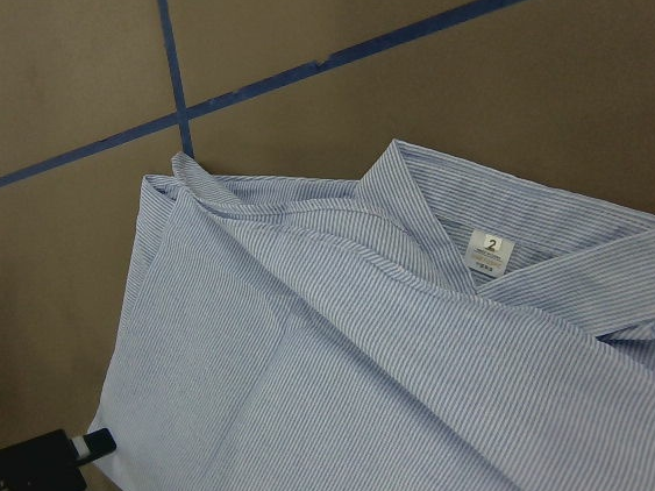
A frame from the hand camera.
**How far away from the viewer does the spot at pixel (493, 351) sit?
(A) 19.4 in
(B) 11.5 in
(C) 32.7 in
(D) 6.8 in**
B

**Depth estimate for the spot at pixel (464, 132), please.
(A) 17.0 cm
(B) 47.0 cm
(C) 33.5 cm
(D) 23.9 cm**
C

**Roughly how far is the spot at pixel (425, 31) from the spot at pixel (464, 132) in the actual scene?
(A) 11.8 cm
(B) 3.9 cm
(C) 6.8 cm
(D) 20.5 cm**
C

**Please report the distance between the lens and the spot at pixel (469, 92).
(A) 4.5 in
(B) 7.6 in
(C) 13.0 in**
C

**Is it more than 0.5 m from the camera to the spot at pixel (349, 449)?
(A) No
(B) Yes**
A

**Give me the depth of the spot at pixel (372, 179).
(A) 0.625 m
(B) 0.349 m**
B

